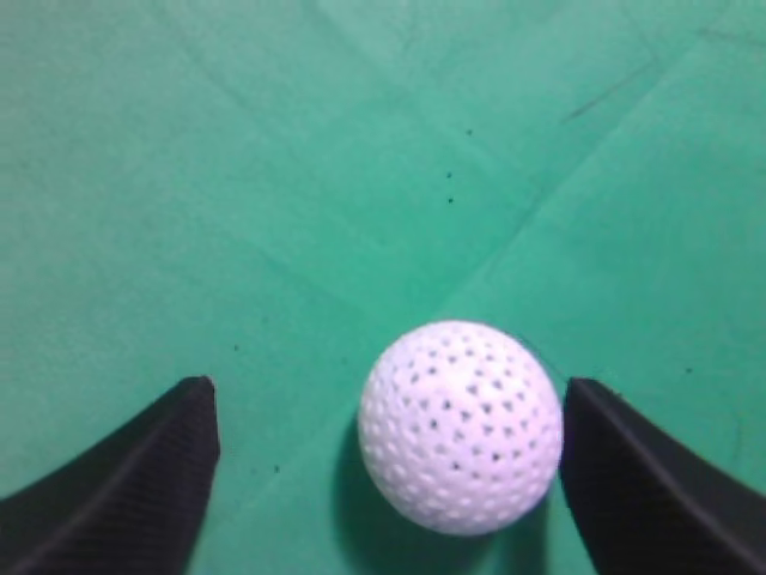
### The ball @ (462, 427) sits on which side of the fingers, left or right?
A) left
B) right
B

